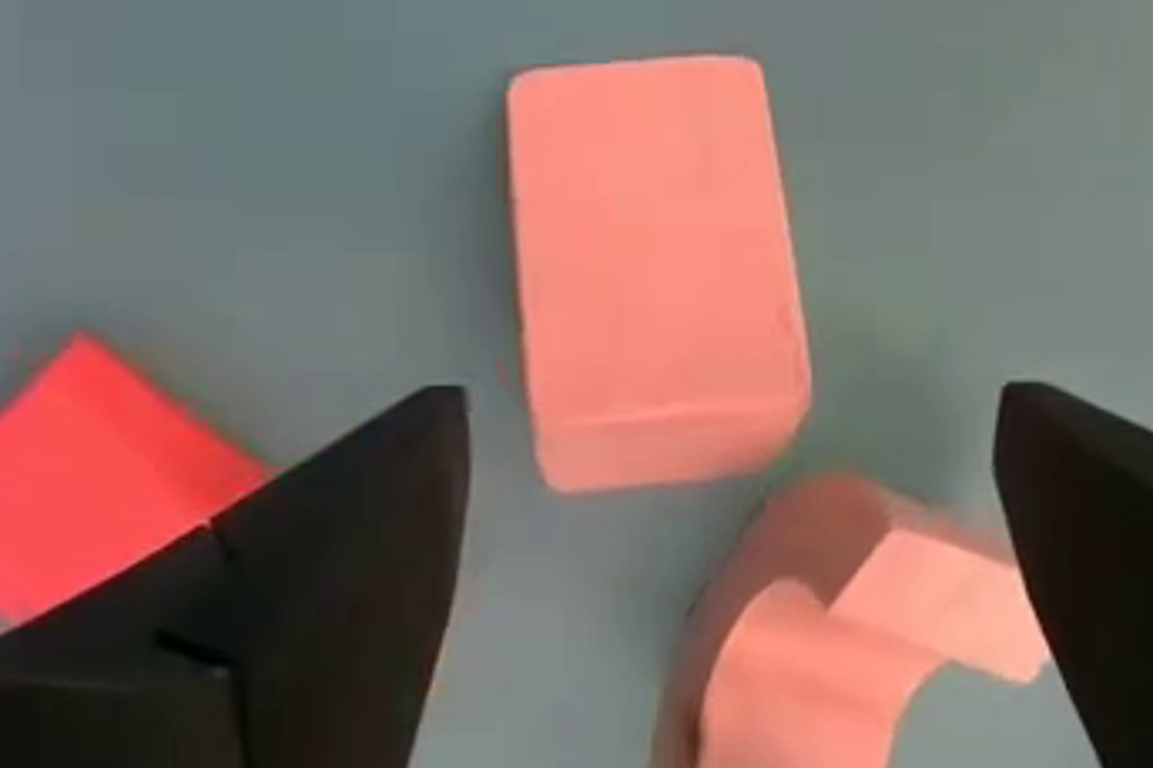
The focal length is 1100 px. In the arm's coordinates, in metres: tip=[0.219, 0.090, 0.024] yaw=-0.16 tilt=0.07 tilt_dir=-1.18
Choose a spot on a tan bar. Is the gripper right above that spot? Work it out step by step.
Tan bar: at (655, 316)
Going straight down, the gripper lands at: (746, 380)
Error right in the image ~ -0.010 m
Error up in the image ~ 0.005 m
Image right, in the arm's axes = (cos(yaw), sin(yaw)) = (cos(-0.16), sin(-0.16)) = (0.987, -0.159)
Image up, in the arm's axes = (-sin(yaw), cos(yaw)) = (0.159, 0.987)
Move = error right * image right + error up * image up = -0.010 * (0.987, -0.159) + 0.005 * (0.159, 0.987) = (-0.009, 0.007) m
Target = tip + move = (0.219, 0.090) + (-0.009, 0.007) = (0.210, 0.097) m
Distance to move = sqrt((-0.009)**2 + 0.007**2) = 0.011 m
Lined up (within 0.02 m)? 0.011 < 0.02, so yes
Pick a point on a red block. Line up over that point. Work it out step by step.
Red block: at (55, 477)
Going straight down, the gripper lands at: (746, 380)
Error right in the image ~ -0.082 m
Error up in the image ~ -0.017 m
Image right, in the arm's axes = (cos(yaw), sin(yaw)) = (cos(-0.16), sin(-0.16)) = (0.987, -0.159)
Image up, in the arm's axes = (-sin(yaw), cos(yaw)) = (0.159, 0.987)
Move = error right * image right + error up * image up = -0.082 * (0.987, -0.159) + (-0.017) * (0.159, 0.987) = (-0.084, -0.004) m
Target = tip + move = (0.219, 0.090) + (-0.084, -0.004) = (0.135, 0.086) m
Distance to move = sqrt((-0.084)**2 + (-0.004)**2) = 0.084 m
Lined up already (within 0.02 m)? 0.084 >= 0.02, so no
